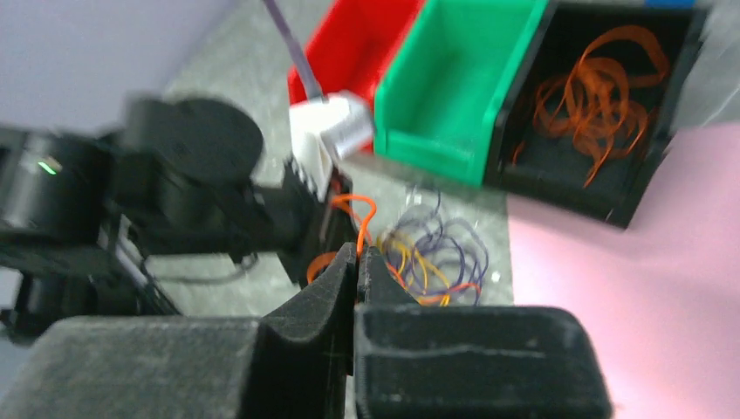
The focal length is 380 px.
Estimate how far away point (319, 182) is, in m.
0.28
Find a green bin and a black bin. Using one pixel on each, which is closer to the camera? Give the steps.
Green bin: pixel (442, 89), depth ≈ 44.3 cm
Black bin: pixel (545, 176), depth ≈ 31.5 cm
Depths: 31.5 < 44.3
Answer: black bin
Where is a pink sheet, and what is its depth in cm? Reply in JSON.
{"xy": [646, 279], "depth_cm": 30.4}
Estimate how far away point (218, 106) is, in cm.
21.1
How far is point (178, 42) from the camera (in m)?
0.65
